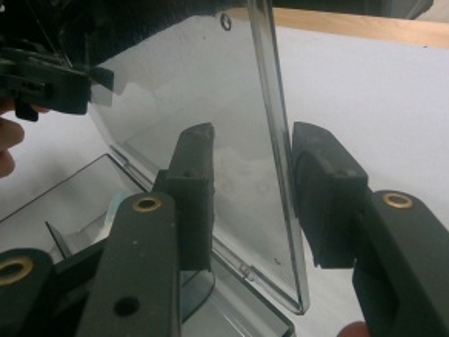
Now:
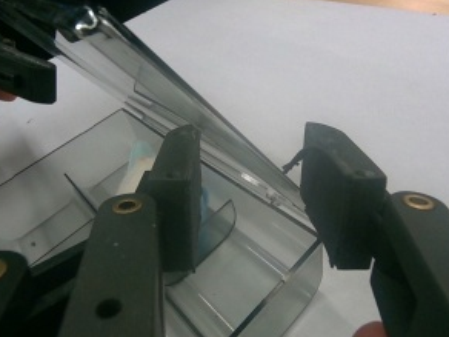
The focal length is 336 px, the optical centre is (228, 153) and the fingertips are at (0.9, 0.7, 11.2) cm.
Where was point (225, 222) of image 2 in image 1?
[206, 282]
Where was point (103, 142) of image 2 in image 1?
[86, 188]
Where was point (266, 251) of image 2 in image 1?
[245, 320]
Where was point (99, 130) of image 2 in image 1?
[84, 174]
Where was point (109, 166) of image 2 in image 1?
[89, 216]
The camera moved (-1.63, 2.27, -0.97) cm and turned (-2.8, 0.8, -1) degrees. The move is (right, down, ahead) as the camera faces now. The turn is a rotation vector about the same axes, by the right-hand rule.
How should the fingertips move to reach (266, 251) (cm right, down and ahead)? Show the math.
Same point in image 1: (245, 320)
Lens distortion: small
With the camera's turn undone = (245, 320) rotated by (2.8, -0.8, 1) degrees = (237, 300)
Disparity in y = 300 − 251 = 49 px
Pixels from centre = 300 − 153 = 147 px
Depth = (focal length × move down − pixels from centre × move ahead) / disparity = (336 × 2.27 − 147 × (-0.97)) / 49 = (762.72 − (-142.59)) / 49 = 905.31 / 49 = 18.5 cm
Right of the camera = (x − centre x) × depth / focal length = (266 − 228) × 18.5 / 336 = 2.1 cm
Down from the camera = (y − centre y) × depth / focal length = (251 − 153) × 18.5 / 336 = 5.4 cm
Offset = (right, down, depth) − fingertips = (2.1, 5.4, 18.5) − (0.9, 0.7, 11.2) = (1.2, 4.7, 7.3) cm
Between the fingers? no
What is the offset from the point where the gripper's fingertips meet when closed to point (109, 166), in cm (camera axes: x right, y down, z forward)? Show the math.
Same point in image 1: (89, 216)
Lens distortion: small
With the camera's turn undone = (89, 216) rotated by (2.8, -0.8, 1) degrees = (84, 197)
Disparity in y = 197 − 166 = 31 px
Pixels from centre = 197 − 153 = 44 px
Depth = (focal length × move down − pixels from centre × move ahead) / disparity = (336 × 2.27 − 44 × (-0.97)) / 31 = (762.72 − (-42.68)) / 31 = 805.4 / 31 = 26.0 cm
Right of the camera = (x − centre x) × depth / focal length = (109 − 228) × 26.0 / 336 = -9.2 cm
Down from the camera = (y − centre y) × depth / focal length = (166 − 153) × 26.0 / 336 = 1.0 cm
Offset = (right, down, depth) − fingertips = (-9.2, 1.0, 26.0) − (0.9, 0.7, 11.2) = (-10.1, 0.3, 14.8) cm
Between the fingers? no
